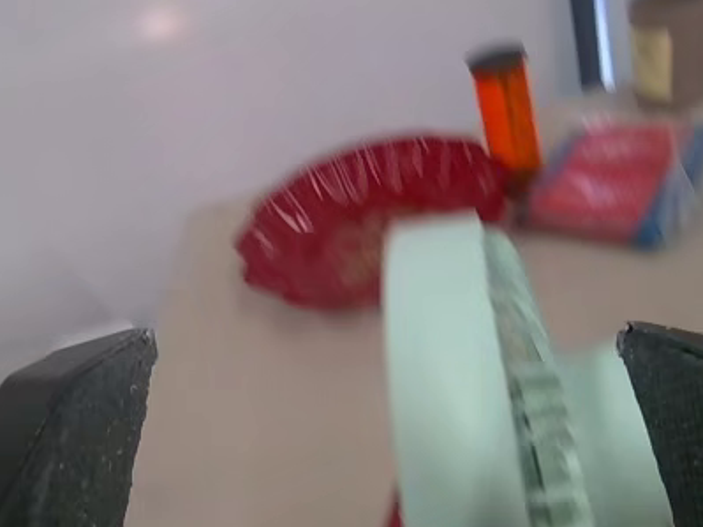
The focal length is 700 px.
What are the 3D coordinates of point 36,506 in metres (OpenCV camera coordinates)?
(-0.029, 0.022, 0.062)

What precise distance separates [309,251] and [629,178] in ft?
0.928

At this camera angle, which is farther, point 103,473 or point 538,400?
point 538,400

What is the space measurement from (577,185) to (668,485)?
0.501 m

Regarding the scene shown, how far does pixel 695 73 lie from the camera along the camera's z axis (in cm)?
63.4

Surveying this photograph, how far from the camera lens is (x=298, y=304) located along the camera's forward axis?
0.613 meters

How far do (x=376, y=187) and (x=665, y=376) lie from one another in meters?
0.587

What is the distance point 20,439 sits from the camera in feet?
0.209

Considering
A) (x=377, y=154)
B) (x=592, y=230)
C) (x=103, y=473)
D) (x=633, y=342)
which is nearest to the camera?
(x=103, y=473)

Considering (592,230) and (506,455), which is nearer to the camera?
(506,455)

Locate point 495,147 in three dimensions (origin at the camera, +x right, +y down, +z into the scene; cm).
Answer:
(12.0, -9.7, 58.3)

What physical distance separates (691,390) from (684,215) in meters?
0.487

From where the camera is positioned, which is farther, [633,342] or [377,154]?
[377,154]

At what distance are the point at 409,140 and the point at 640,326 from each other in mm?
575

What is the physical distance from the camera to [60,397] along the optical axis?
0.070 metres

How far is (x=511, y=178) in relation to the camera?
1.947ft

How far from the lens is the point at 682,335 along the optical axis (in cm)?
9.0

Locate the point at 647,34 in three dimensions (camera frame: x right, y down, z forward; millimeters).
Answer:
(261, -202, 616)

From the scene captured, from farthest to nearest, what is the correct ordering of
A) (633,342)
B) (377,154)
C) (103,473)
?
1. (377,154)
2. (633,342)
3. (103,473)

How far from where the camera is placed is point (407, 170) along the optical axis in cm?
65.6

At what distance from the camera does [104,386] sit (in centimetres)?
8.2

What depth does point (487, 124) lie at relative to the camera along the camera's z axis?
0.575 meters
